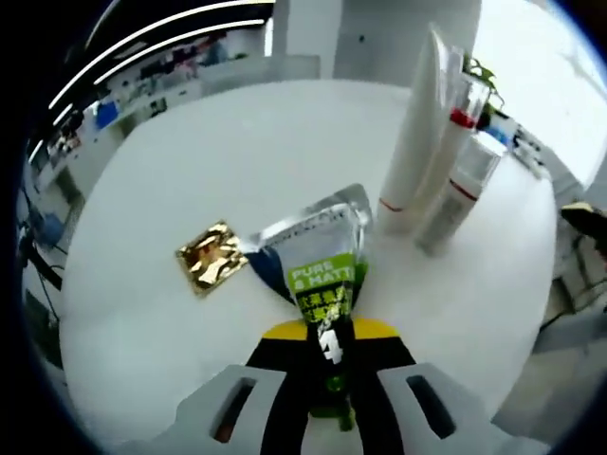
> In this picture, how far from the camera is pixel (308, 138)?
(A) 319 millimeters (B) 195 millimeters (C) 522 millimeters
(A)
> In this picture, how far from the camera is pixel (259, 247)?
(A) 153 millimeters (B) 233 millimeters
(A)
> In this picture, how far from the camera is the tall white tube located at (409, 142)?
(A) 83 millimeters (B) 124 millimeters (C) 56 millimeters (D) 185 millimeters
(B)
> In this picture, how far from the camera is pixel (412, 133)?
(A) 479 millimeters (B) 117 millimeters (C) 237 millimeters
(B)
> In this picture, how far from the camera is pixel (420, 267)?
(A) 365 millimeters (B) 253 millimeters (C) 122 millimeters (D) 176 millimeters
(D)
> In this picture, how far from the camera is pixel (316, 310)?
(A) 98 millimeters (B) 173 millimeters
(A)
